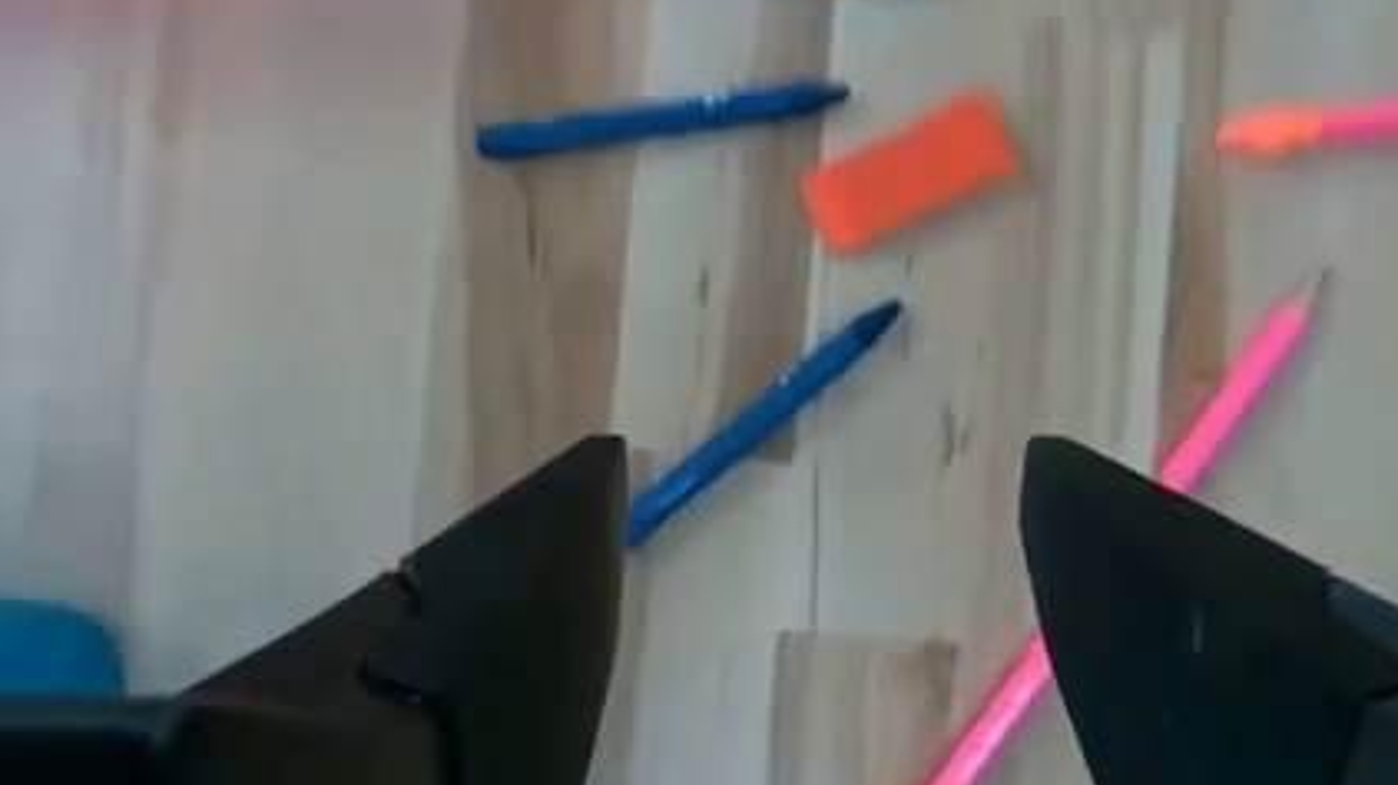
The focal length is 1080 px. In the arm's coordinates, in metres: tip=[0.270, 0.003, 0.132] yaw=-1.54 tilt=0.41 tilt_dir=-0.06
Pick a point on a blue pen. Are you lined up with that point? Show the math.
Blue pen: at (763, 418)
Going straight down, the gripper lands at: (767, 425)
Gap right in the image ≈ -0.001 m
Gap up in the image ≈ 0.001 m
Image right, in the arm's axes = (cos(yaw), sin(yaw)) = (cos(-1.54), sin(-1.54)) = (0.031, -1.000)
Image up, in the arm's axes = (-sin(yaw), cos(yaw)) = (1.000, 0.031)
Move = gap right × image right + gap up × image up = -0.001 × (0.031, -1.000) + 0.001 × (1.000, 0.031) = (0.001, 0.001) m
New position = tip + move = (0.270, 0.003) + (0.001, 0.001) = (0.271, 0.004) m
Length of the move = √(0.001² + 0.001²) = 0.001 m
Lined up (within 0.02 m)? 0.001 < 0.02, so yes
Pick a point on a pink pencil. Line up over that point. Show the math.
Pink pencil: at (1224, 425)
Going straight down, the gripper lands at: (767, 425)
Gap right in the image ≈ 0.112 m
Gap up in the image ≈ -0.001 m
Image right, in the arm's axes = (cos(yaw), sin(yaw)) = (cos(-1.54), sin(-1.54)) = (0.031, -1.000)
Image up, in the arm's axes = (-sin(yaw), cos(yaw)) = (1.000, 0.031)
Move = gap right × image right + gap up × image up = 0.112 × (0.031, -1.000) + (-0.001) × (1.000, 0.031) = (0.002, -0.112) m
New position = tip + move = (0.270, 0.003) + (0.002, -0.112) = (0.272, -0.109) m
Length of the move = √(0.002² + (-0.112)²) = 0.112 m
Lined up before the move (within 0.02 m)? 0.112 ≥ 0.02, so no
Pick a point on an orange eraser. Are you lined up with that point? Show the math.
Orange eraser: at (912, 170)
Going straight down, the gripper lands at: (767, 425)
Gap right in the image ≈ 0.035 m
Gap up in the image ≈ 0.061 m
Image right, in the arm's axes = (cos(yaw), sin(yaw)) = (cos(-1.54), sin(-1.54)) = (0.031, -1.000)
Image up, in the arm's axes = (-sin(yaw), cos(yaw)) = (1.000, 0.031)
Move = gap right × image right + gap up × image up = 0.035 × (0.031, -1.000) + 0.061 × (1.000, 0.031) = (0.062, -0.033) m
New position = tip + move = (0.270, 0.003) + (0.062, -0.033) = (0.332, -0.030) m
Length of the move = √(0.062² + (-0.033)²) = 0.070 m
Lined up (within 0.02 m)? 0.070 ≥ 0.02, so no
